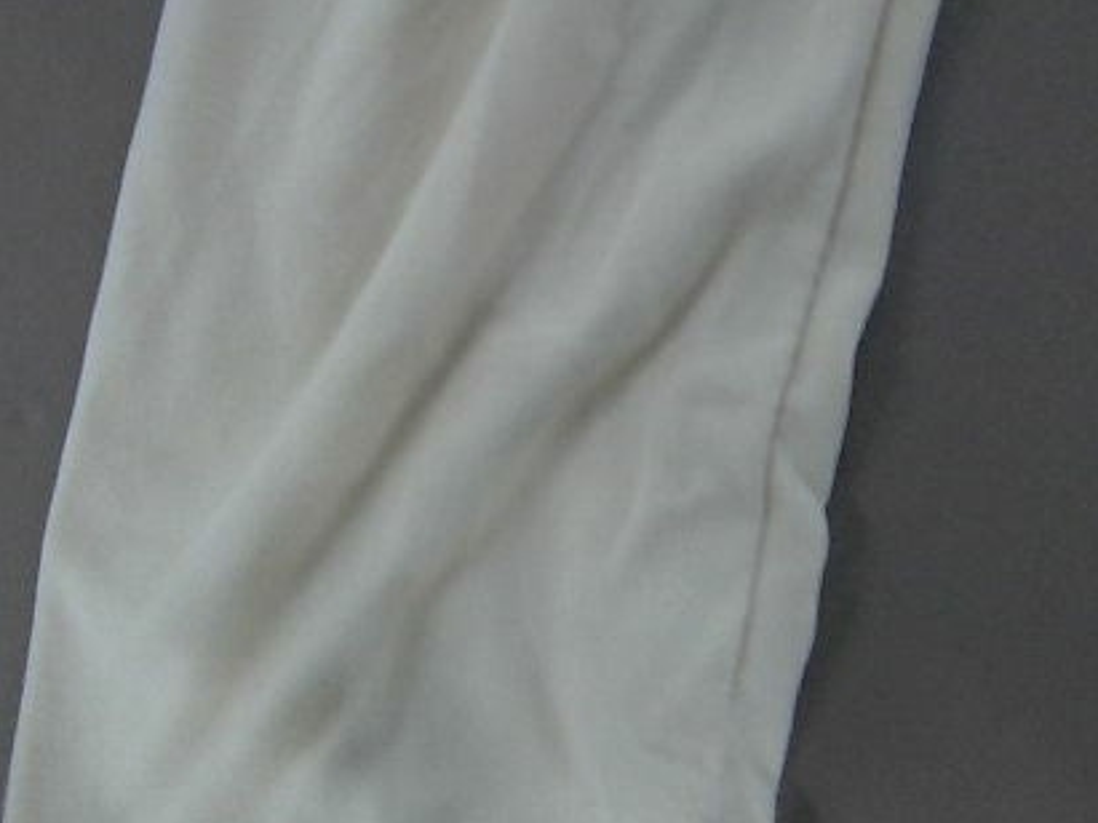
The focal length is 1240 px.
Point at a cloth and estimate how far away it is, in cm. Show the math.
Pixel: (436, 543)
Endpoints: (102, 281), (842, 423)
Span in pixels = sqrt((842 - 102)^2 + (423 - 281)^2) = 754 px
True span: about 10.2 cm
Depth = focal length * true span / span in pixels = 1240 * 10.2 / 754 = 16.8 cm
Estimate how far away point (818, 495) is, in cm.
16.4
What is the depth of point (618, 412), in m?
0.17
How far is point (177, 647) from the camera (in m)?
0.16
